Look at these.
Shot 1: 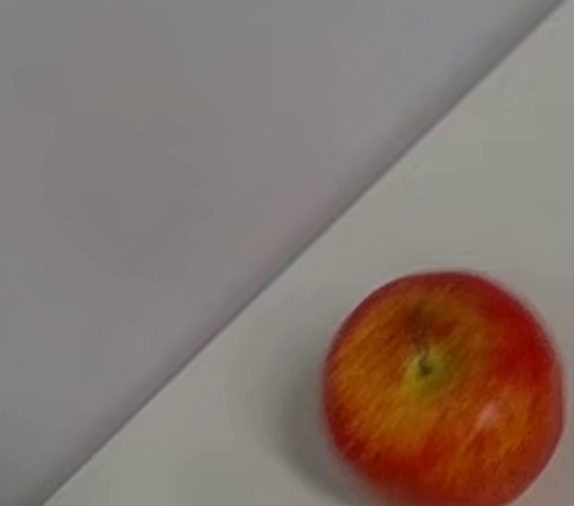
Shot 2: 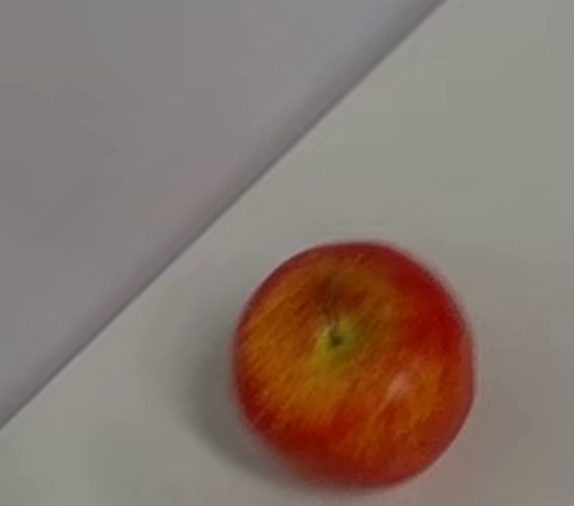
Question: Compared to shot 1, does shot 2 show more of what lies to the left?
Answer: No.

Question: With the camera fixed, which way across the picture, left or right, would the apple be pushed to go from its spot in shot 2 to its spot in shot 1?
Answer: Right.

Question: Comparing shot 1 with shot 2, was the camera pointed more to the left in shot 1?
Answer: Yes.

